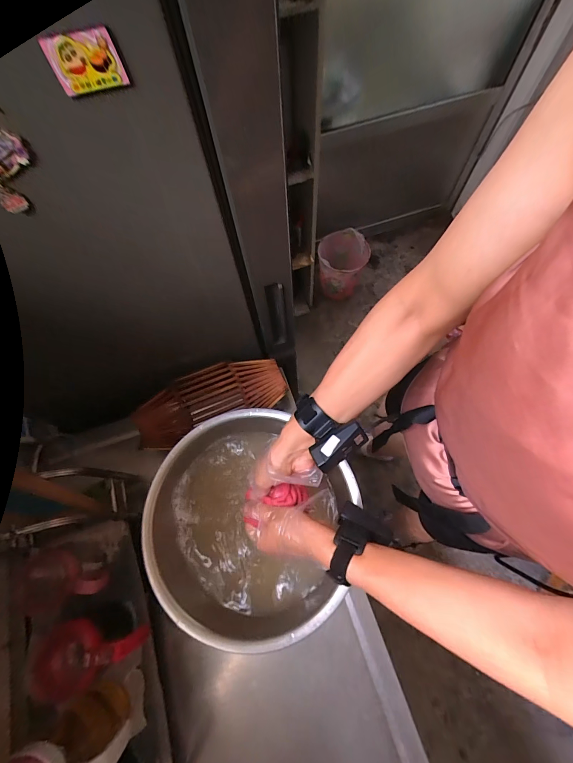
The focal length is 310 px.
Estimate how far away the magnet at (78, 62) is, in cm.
20.5
